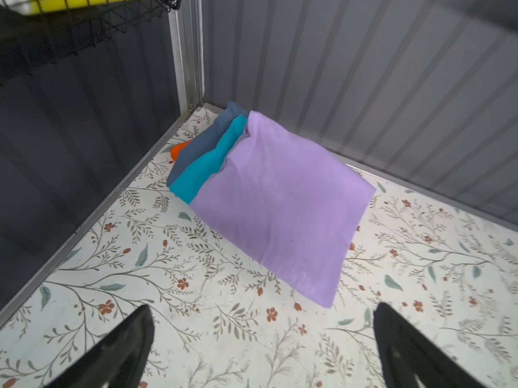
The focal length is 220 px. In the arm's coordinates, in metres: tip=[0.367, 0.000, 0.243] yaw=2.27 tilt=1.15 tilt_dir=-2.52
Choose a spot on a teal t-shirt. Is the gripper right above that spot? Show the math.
Teal t-shirt: at (186, 187)
Going straight down, the gripper lands at: (227, 358)
Offset right in the picture ≈ -0.076 m
Offset up in the picture ≈ 0.174 m
Picture right, in the arm's axes = (cos(yaw), sin(yaw)) = (cos(2.27), sin(2.27)) = (-0.644, 0.765)
Picture up, in the arm's axes = (-sin(yaw), cos(yaw)) = (-0.765, -0.644)
Move = offset right × picture right + offset up × picture up = -0.076 × (-0.644, 0.765) + 0.174 × (-0.765, -0.644) = (-0.084, -0.170) m
New position = tip + move = (0.367, 0.000) + (-0.084, -0.170) = (0.283, -0.170) m
Length of the move = √((-0.084)² + (-0.170)²) = 0.190 m
Lined up (within 0.02 m)? 0.190 ≥ 0.02, so no
